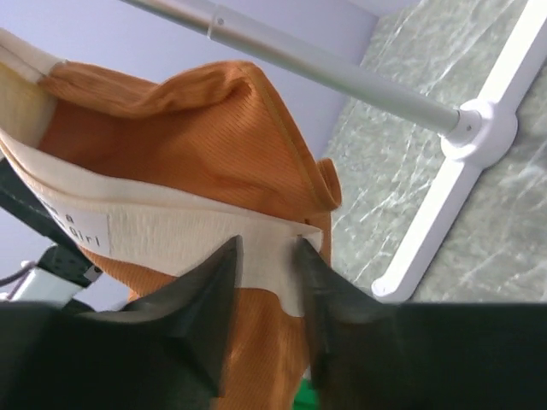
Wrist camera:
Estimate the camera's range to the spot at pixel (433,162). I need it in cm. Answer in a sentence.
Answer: From the viewpoint of this photo, the spot at pixel (433,162) is 37 cm away.
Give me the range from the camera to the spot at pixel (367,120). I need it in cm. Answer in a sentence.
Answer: The camera is separated from the spot at pixel (367,120) by 59 cm.
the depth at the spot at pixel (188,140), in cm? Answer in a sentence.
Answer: By my estimate, the spot at pixel (188,140) is 17 cm from the camera.
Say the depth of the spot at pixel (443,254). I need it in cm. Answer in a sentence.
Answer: The photo places the spot at pixel (443,254) at a depth of 31 cm.
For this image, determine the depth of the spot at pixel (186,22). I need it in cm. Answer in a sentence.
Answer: The spot at pixel (186,22) appears at a camera distance of 23 cm.
